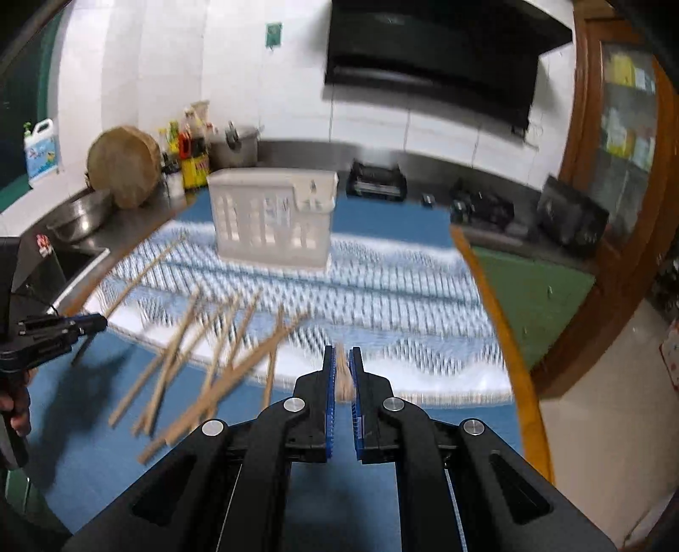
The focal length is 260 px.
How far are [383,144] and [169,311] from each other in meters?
1.050

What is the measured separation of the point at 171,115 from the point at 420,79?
3.390 ft

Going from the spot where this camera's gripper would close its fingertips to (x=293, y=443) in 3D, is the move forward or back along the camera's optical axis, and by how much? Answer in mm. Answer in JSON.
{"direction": "back", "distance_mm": 68}

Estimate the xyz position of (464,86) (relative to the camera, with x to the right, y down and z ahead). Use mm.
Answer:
(513, -823, 733)

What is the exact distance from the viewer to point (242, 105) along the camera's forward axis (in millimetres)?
925

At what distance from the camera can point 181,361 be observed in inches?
10.18

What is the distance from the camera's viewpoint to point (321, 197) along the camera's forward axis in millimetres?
385

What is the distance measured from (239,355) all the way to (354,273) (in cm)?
21.7

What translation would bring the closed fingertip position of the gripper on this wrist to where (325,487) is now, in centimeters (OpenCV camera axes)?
(-1.3, 13.6, 5.0)

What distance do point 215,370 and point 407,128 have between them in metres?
1.127

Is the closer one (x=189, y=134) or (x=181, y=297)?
(x=181, y=297)

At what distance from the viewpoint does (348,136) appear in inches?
39.35

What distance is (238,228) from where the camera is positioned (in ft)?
1.228

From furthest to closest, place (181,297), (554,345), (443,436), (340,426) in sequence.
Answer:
(554,345), (181,297), (340,426), (443,436)

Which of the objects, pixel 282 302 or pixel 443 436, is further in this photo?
pixel 282 302

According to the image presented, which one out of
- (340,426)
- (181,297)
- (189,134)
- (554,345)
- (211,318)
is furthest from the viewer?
(554,345)

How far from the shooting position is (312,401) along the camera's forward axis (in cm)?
7.7

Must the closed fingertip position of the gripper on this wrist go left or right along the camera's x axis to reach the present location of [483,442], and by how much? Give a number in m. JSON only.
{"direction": "right", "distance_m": 0.037}

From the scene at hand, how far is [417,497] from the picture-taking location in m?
0.038

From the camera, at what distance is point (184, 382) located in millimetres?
243

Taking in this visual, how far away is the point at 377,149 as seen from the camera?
100.2 cm

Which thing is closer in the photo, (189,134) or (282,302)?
(282,302)

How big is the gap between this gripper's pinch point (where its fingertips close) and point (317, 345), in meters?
0.180

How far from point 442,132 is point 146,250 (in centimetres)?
115.4

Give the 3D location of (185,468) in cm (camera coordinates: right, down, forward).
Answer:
(-3.8, 4.4, 4.4)

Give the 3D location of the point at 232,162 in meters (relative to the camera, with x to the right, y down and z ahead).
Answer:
(-0.424, -0.502, 0.896)

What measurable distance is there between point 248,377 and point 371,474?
0.533ft
